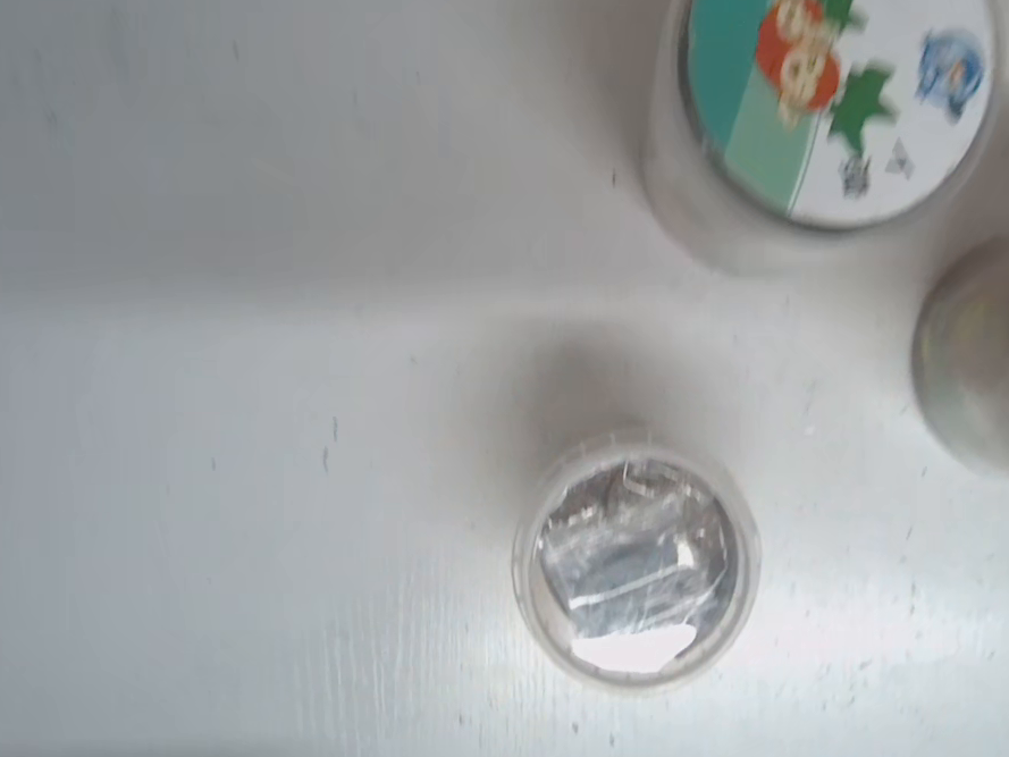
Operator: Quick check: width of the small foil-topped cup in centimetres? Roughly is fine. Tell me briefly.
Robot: Best guess: 6 cm.
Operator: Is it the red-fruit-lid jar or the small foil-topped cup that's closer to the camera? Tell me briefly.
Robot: The red-fruit-lid jar, it seems.
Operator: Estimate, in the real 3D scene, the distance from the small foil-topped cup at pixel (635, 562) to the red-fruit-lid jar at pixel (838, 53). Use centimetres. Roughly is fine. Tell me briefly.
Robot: About 13 cm, straight-line.
